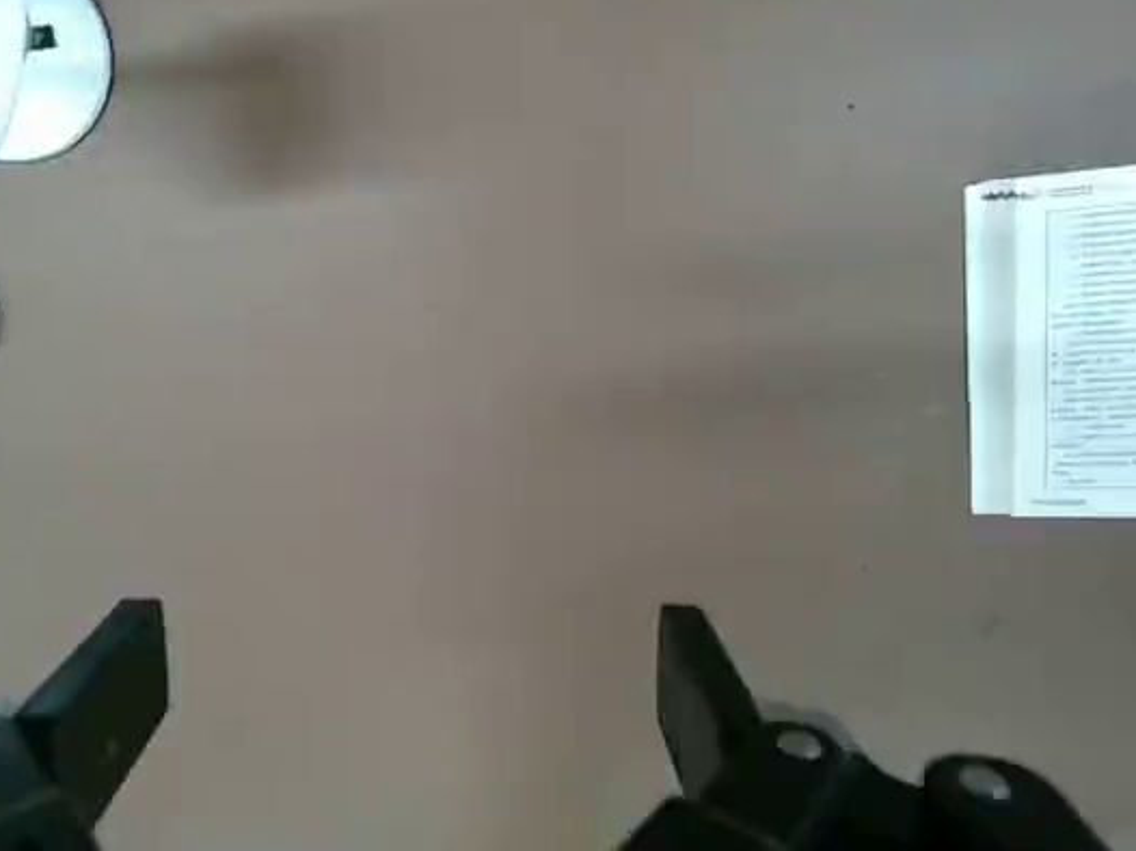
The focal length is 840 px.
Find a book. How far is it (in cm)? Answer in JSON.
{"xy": [1055, 240], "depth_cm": 54.9}
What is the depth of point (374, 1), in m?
0.57
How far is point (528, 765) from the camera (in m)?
0.65
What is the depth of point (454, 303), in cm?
60.1
